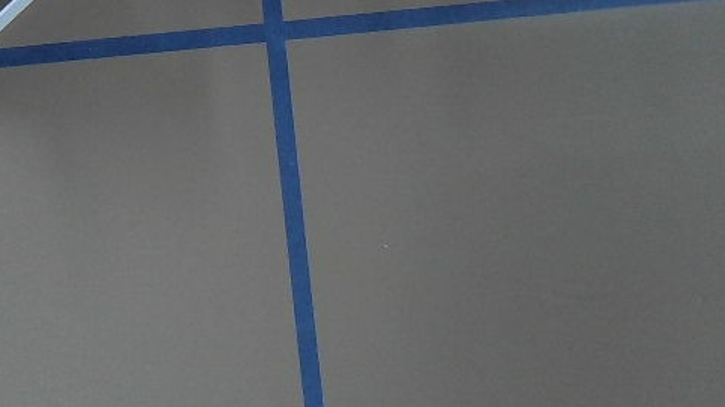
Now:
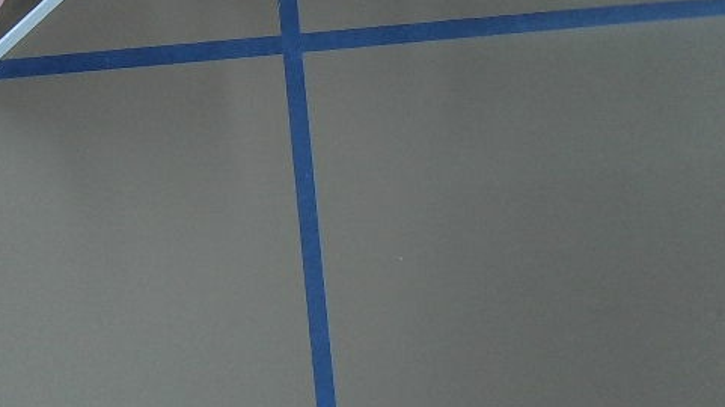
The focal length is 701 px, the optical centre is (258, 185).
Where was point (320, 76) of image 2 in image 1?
[304, 64]
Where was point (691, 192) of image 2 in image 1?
[676, 177]
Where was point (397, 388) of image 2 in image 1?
[383, 376]
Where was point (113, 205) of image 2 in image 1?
[97, 196]
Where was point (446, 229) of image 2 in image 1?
[431, 217]
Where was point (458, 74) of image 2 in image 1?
[442, 61]
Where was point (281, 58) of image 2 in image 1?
[264, 46]
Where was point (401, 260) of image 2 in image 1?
[386, 248]
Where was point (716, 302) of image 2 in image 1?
[702, 287]
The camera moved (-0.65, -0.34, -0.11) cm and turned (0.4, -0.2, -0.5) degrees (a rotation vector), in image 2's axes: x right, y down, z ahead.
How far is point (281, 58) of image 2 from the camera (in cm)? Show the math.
Match in image 1: (264, 46)
Lens distortion: small
Corrected for the turn = (264, 46) rotated by (-0.4, 0.2, 0.5) degrees = (268, 51)
Shift in x = 268 − 281 = -13 px
Pixels from centre = 268 − 258 = 10 px
Depth = (focal length × move right − pixels from centre × move ahead) / shift = (701 × (-0.65) − 10 × (-0.11)) / (-13) = (-455.65 − (-1.1)) / (-13) = -454.55 / (-13) = 35.0 cm
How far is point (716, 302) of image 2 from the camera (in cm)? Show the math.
Match in image 1: (702, 287)
Lens distortion: small
Corrected for the turn = (702, 287) rotated by (-0.4, 0.2, 0.5) degrees = (705, 296)
Shift in x = 705 − 716 = -11 px
Pixels from centre = 705 − 258 = 447 px
Depth = (focal length × move right − pixels from centre × move ahead) / shift = (701 × (-0.65) − 447 × (-0.11)) / (-11) = (-455.65 − (-49.17)) / (-11) = -406.48 / (-11) = 37.0 cm
